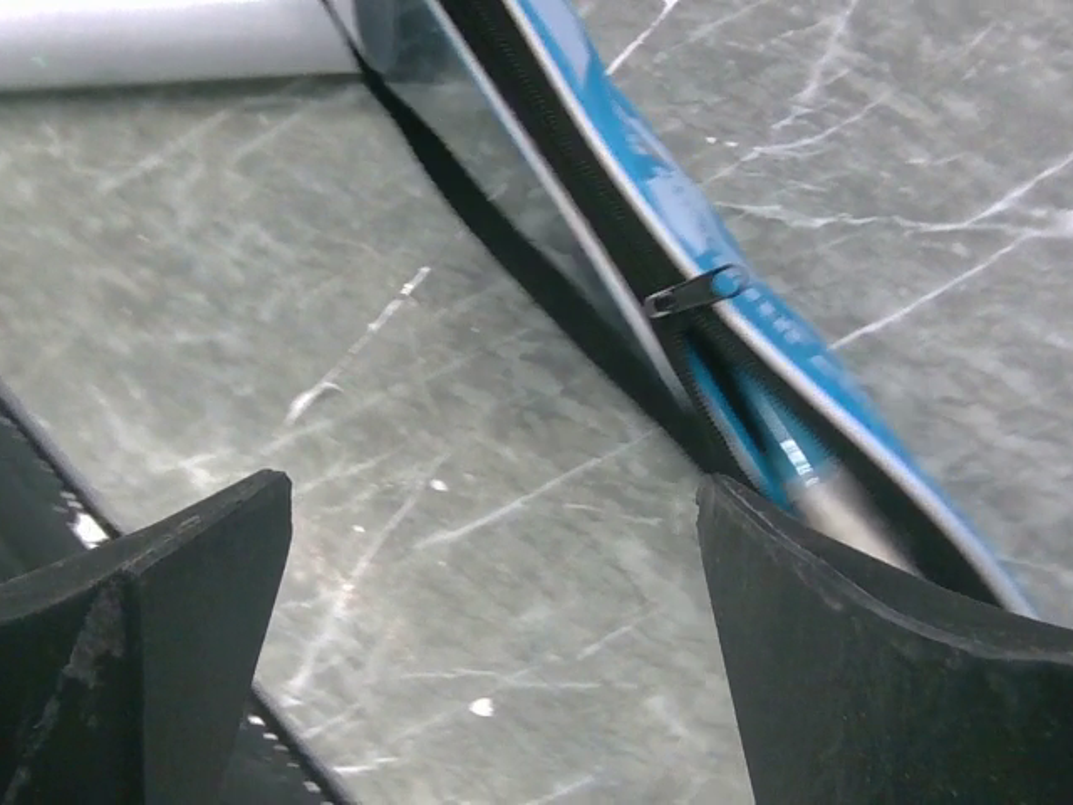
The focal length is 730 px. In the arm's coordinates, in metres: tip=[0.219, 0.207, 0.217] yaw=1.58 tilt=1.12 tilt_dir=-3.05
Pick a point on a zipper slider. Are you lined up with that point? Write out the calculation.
Zipper slider: at (715, 285)
Going straight down, the gripper lands at: (577, 539)
Offset right in the picture: about 0.052 m
Offset up in the picture: about 0.061 m
Picture right, in the arm's axes = (cos(yaw), sin(yaw)) = (cos(1.58), sin(1.58)) = (-0.009, 1.000)
Picture up, in the arm's axes = (-sin(yaw), cos(yaw)) = (-1.000, -0.009)
Move = offset right * picture right + offset up * picture up = 0.052 * (-0.009, 1.000) + 0.061 * (-1.000, -0.009) = (-0.061, 0.051) m
Goal = tip + move = (0.219, 0.207) + (-0.061, 0.051) = (0.158, 0.258) m
Distance to move = sqrt((-0.061)^2 + 0.051^2) = 0.080 m
Lined up (within 0.02 m)? 0.080 >= 0.02, so no
